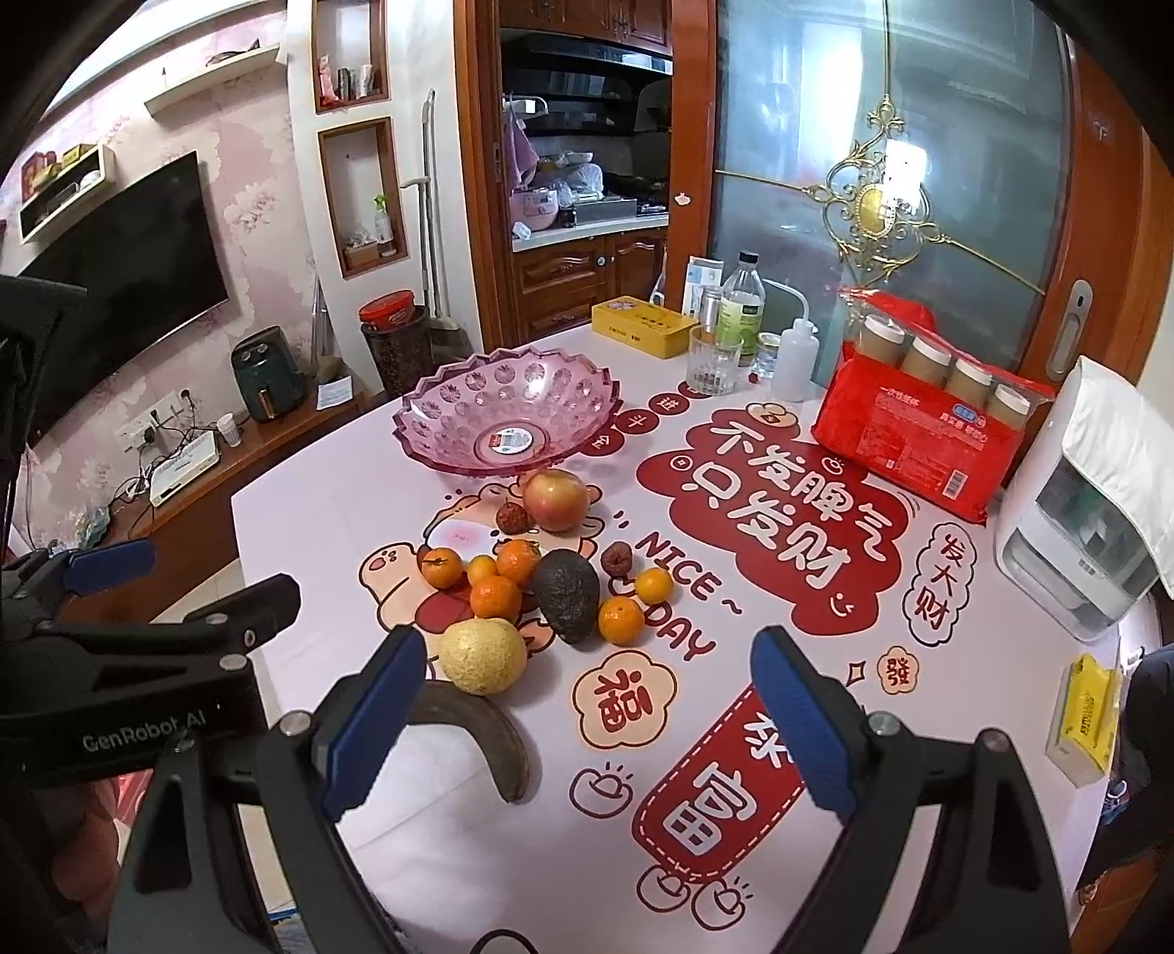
the dark avocado maximum length ... 3 inches.
width across the dark avocado ... 2 inches.
